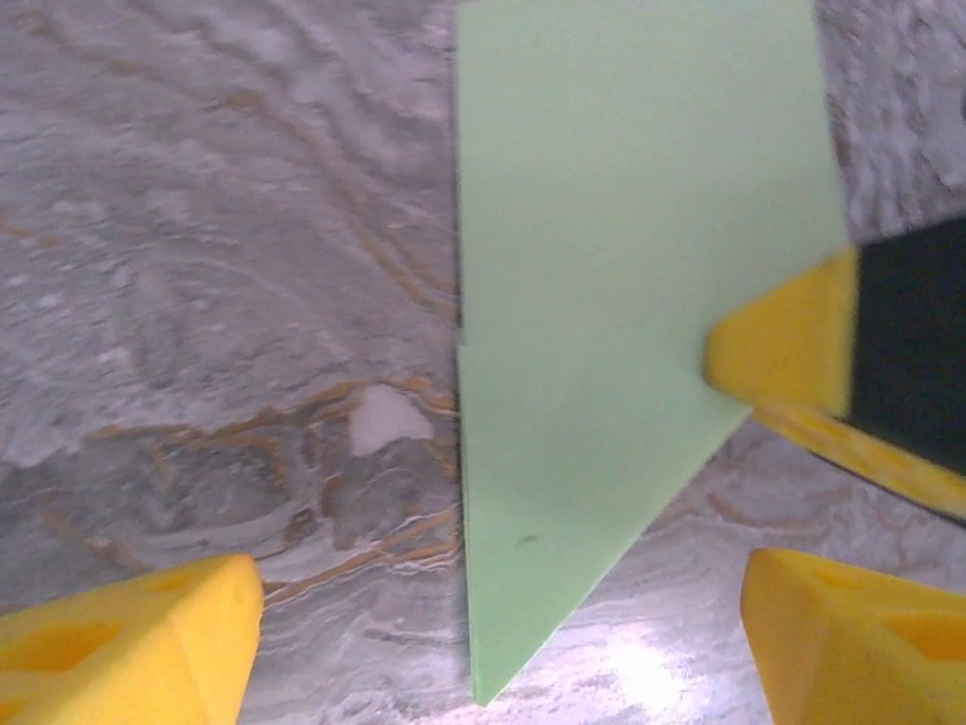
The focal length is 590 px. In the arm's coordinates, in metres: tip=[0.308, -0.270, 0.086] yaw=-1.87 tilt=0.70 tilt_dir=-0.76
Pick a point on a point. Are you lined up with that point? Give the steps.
Point: at (494, 653)
Going straight down, the gripper lands at: (409, 537)
Error right in the picture ~ 0.024 m
Error up in the picture ~ -0.031 m
Picture right, in the arm's axes = (cos(yaw), sin(yaw)) = (cos(-1.87), sin(-1.87)) = (-0.295, -0.956)
Picture up, in the arm's axes = (-sin(yaw), cos(yaw)) = (0.956, -0.295)
Move = error right * picture right + error up * picture up = 0.024 * (-0.295, -0.956) + (-0.031) * (0.956, -0.295) = (-0.037, -0.014) m
New position = tip + move = (0.308, -0.270) + (-0.037, -0.014) = (0.271, -0.284) m
Length of the move = sqrt((-0.037)**2 + (-0.014)**2) = 0.040 m
Lined up (within 0.02 m)? 0.040 >= 0.02, so no
